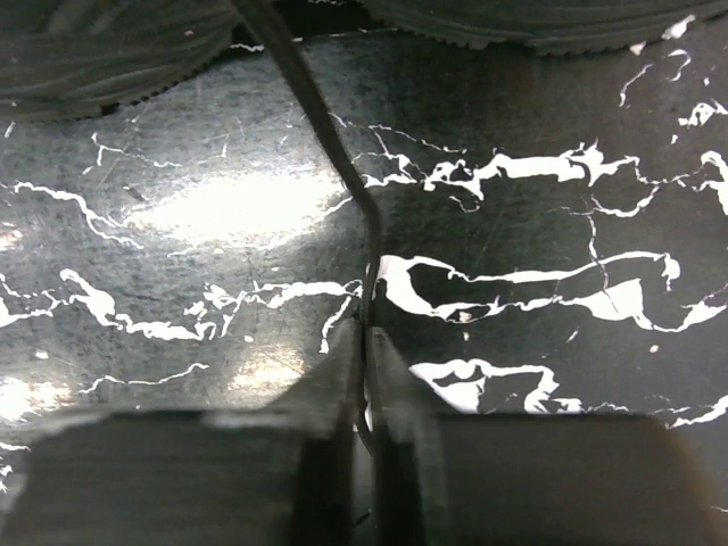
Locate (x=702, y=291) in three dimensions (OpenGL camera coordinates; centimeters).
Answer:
(11.2, -0.5, -14.8)

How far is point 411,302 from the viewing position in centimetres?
15.0

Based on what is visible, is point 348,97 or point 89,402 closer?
point 348,97

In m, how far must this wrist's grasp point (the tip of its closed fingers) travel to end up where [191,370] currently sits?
0.063

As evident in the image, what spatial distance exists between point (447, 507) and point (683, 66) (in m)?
0.155

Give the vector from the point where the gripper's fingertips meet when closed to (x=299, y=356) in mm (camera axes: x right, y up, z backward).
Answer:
(-22, -8, -6)

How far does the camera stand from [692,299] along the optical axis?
0.149 metres

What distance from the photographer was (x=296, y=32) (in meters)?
0.129

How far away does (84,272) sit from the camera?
0.148m

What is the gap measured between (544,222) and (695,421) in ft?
0.314

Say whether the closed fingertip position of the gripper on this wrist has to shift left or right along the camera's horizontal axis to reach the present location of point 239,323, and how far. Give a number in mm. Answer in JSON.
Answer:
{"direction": "left", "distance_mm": 42}

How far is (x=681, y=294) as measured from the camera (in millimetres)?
148

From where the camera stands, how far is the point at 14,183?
14.1cm

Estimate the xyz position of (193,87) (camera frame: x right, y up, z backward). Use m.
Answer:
(-0.053, 0.058, -0.133)

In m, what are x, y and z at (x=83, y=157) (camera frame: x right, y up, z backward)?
(-0.090, 0.038, -0.139)

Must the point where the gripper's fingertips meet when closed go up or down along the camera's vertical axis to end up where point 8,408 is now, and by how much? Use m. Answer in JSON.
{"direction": "down", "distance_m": 0.029}

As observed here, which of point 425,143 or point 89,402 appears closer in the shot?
point 425,143

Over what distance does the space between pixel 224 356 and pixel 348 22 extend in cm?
11.4

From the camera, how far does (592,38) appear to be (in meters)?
0.117

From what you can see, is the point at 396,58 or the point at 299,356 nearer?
the point at 396,58

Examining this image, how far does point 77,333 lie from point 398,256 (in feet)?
0.376

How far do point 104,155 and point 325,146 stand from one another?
70 millimetres

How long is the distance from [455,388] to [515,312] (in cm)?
3.4

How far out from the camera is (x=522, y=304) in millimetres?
150

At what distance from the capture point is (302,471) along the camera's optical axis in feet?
0.133
